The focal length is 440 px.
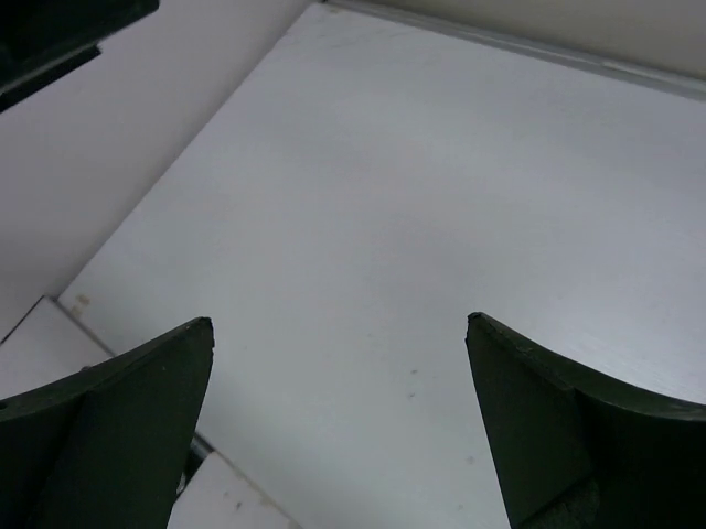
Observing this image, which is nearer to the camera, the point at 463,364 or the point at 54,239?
the point at 463,364

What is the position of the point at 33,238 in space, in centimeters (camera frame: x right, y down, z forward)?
(-46.7, -4.2, 62.6)

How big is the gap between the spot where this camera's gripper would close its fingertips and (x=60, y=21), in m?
0.158

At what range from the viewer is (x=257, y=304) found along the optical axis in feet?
1.921

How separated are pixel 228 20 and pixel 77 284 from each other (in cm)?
49.8

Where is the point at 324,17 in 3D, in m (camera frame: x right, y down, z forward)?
(-0.056, -0.462, 0.796)

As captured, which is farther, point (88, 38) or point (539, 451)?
point (88, 38)

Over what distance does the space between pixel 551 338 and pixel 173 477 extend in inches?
17.78

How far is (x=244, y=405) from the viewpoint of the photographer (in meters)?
0.533

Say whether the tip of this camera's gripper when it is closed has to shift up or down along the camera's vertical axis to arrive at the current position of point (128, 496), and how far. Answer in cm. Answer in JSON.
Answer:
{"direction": "down", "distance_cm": 3.0}

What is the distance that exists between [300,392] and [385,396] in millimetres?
103

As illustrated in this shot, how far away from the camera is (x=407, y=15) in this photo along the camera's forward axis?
0.752 metres

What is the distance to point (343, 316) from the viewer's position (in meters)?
0.548

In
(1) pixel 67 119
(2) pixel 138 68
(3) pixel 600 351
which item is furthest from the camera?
(2) pixel 138 68

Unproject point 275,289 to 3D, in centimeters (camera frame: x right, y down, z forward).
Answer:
(-10.8, 2.9, 58.8)

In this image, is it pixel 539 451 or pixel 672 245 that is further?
pixel 672 245

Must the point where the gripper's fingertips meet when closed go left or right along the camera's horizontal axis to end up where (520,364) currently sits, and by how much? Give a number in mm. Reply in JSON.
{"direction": "right", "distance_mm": 43}

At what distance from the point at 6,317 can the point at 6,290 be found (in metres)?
0.049

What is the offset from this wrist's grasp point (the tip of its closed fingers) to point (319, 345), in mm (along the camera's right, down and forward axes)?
(-39, 77, 392)

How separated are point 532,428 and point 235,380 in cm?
50.4

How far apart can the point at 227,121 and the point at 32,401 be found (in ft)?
2.412

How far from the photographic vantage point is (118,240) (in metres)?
0.693

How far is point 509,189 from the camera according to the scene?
0.566 metres

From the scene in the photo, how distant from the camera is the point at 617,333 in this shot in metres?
0.466

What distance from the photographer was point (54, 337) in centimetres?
64.0

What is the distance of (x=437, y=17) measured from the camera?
748 millimetres

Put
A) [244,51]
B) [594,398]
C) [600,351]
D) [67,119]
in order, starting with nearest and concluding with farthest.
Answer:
[594,398] < [600,351] < [67,119] < [244,51]
